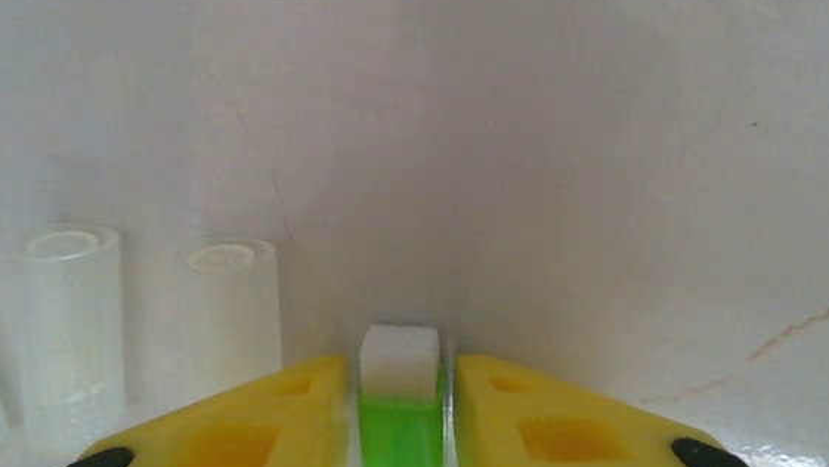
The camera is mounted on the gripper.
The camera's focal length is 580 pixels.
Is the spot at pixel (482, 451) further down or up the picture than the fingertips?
down
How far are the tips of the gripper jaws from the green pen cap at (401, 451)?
11 mm
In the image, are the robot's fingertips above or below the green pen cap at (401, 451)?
above
